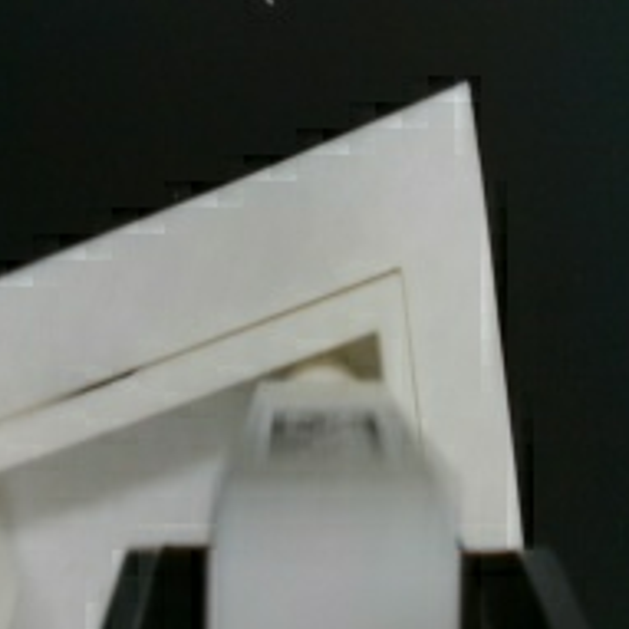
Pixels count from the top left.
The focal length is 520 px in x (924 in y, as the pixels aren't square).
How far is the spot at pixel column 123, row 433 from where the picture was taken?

About 0.154 m.

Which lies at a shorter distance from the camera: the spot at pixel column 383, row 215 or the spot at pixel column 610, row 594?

The spot at pixel column 383, row 215.

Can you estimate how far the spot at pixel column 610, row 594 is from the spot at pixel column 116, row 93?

About 0.164 m.

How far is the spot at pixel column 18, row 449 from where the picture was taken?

About 0.130 m.

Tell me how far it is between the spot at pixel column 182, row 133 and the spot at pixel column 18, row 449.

About 0.065 m.

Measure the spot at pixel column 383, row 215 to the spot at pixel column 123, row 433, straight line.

About 0.087 m.

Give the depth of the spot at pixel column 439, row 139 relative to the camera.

About 0.118 m.

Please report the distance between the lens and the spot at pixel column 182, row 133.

About 0.152 m.

